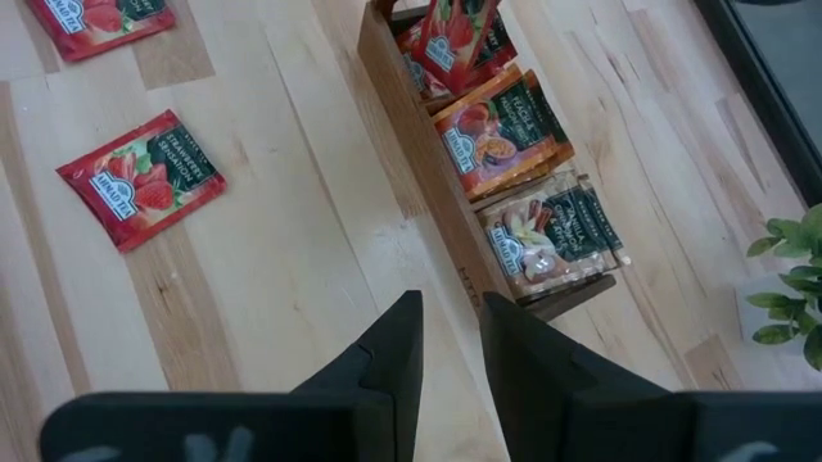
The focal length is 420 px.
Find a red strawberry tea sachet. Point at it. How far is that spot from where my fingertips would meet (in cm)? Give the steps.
Where the fingertips would meet: pixel (453, 304), depth ≈ 10.9 cm
Red strawberry tea sachet: pixel (147, 179), depth ≈ 26.2 cm
Forward = object depth - fingertip depth = 26.2 - 10.9 = 15.3 cm
Right of the fingertips ≈ -17.9 cm
Down from the fingertips ≈ -5.3 cm
Total distance = √(forward² + right² + down²) = √(15.3² + (-17.9)² + (-5.3)²) = 24.1 cm
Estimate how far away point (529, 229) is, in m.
0.268
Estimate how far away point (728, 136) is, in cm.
41.4
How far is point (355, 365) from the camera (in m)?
0.067
